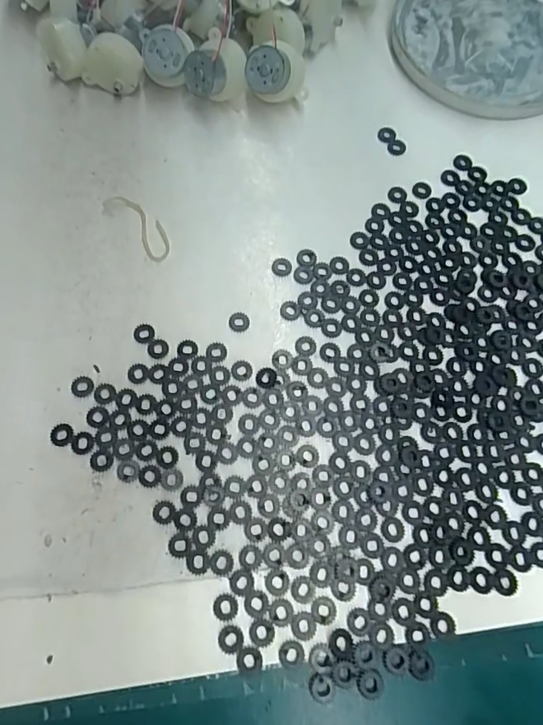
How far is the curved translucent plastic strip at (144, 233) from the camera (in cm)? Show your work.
Opposite edges: (111, 197), (167, 257)
Physical span ~ 4.6 cm
Span in pixels = sqrt((167 - 111)**2 + (257 - 197)**2) = 82 px
Focal length ~ 470 px
Distance from the camera = focal length * physical span / span in pixels = 470 * 4.6 / 82 = 26.4 cm
